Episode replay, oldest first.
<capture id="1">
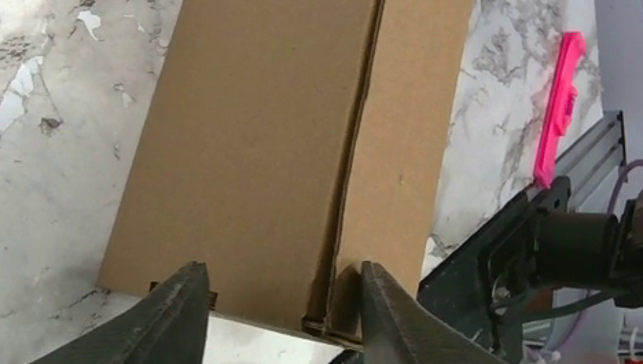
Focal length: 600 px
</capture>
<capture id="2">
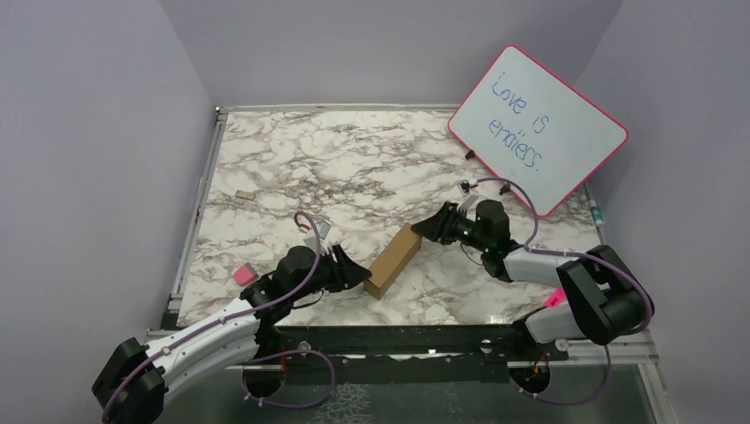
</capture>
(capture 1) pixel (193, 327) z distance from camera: 114 millimeters
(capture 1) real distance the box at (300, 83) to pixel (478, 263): 299 millimeters
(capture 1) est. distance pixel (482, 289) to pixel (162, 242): 308 millimeters
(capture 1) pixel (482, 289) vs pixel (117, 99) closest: Pixel (117, 99)
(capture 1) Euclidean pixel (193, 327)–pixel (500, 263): 368 millimeters
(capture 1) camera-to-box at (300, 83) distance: 170 millimeters
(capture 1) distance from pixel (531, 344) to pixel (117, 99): 423 millimeters
